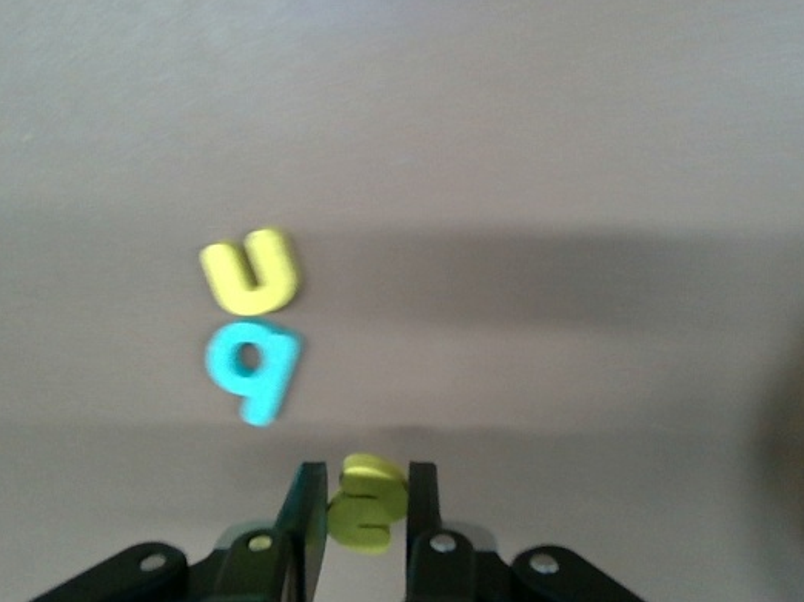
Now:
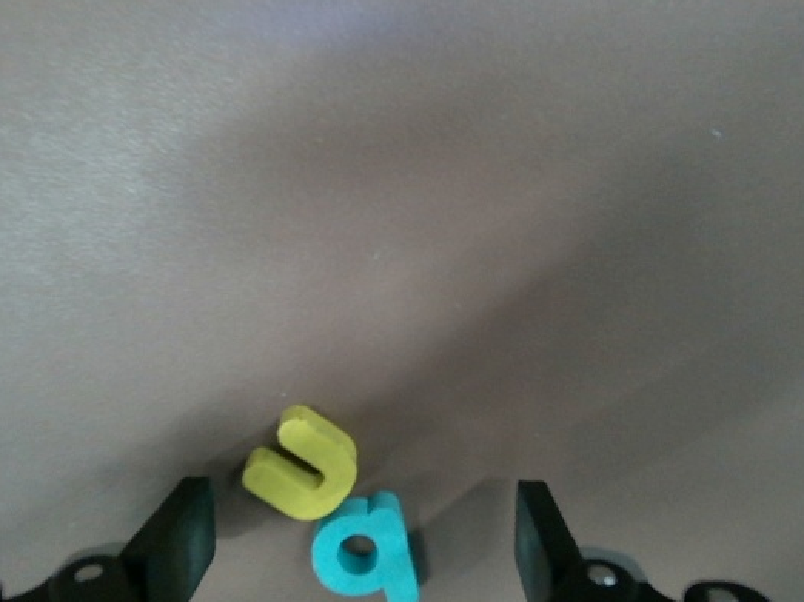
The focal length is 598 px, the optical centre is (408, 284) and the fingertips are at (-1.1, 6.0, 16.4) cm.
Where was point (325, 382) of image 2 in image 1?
[303, 223]
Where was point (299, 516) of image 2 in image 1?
[224, 304]
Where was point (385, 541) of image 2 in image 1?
[273, 363]
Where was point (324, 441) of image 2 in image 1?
[276, 261]
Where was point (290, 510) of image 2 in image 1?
[221, 295]
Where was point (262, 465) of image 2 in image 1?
[222, 252]
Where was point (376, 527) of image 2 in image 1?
[275, 347]
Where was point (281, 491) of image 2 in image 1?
[223, 278]
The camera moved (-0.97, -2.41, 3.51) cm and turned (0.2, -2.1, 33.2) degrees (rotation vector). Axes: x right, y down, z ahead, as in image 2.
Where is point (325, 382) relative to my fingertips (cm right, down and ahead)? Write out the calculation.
Match in image 1: (303, 223)
Lens distortion: small
Without the rotation = (303, 223) rotated by (-0.2, 2.1, -33.2) degrees = (309, 286)
Disparity in y = 286 - 382 = -96 px
Pixels from centre = 286 - 284 = 2 px
Depth = (focal length · move down - pixels from centre · move ahead) / disparity = (598 · (-2.41) - 2 · 3.51) / (-96) = (-1441.18 - 7.02) / (-96) = -1448.2 / (-96) = 15.1 cm
Right of the camera = (x - centre x) · depth / focal length = (325 - 408) · 15.1 / 598 = -2.1 cm
Down from the camera = (y - centre y) · depth / focal length = (382 - 284) · 15.1 / 598 = 2.5 cm
Offset = (right, down, depth) - fingertips = (-2.1, 2.5, 15.1) - (-1.1, 6.0, 16.4) = (-1.0, -3.5, -1.3) cm
Would the fingertips close on that exact spot? no
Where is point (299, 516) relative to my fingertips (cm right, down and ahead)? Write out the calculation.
Match in image 1: (224, 304)
Lens distortion: small
Without the rotation = (224, 304) rotated by (-0.2, 2.1, -33.2) degrees = (288, 396)
Disparity in y = 396 - 516 = -120 px
Pixels from centre = 396 - 284 = 112 px
Depth = (focal length · move down - pixels from centre · move ahead) / disparity = (598 · (-2.41) - 112 · 3.51) / (-120) = (-1441.18 - 393.12) / (-120) = -1834.3 / (-120) = 15.3 cm
Right of the camera = (x - centre x) · depth / focal length = (299 - 408) · 15.3 / 598 = -2.8 cm
Down from the camera = (y - centre y) · depth / focal length = (516 - 284) · 15.3 / 598 = 5.9 cm
Offset = (right, down, depth) - fingertips = (-2.8, 5.9, 15.3) - (-1.1, 6.0, 16.4) = (-1.7, -0.1, -1.1) cm
Would the fingertips close on that exact spot? yes
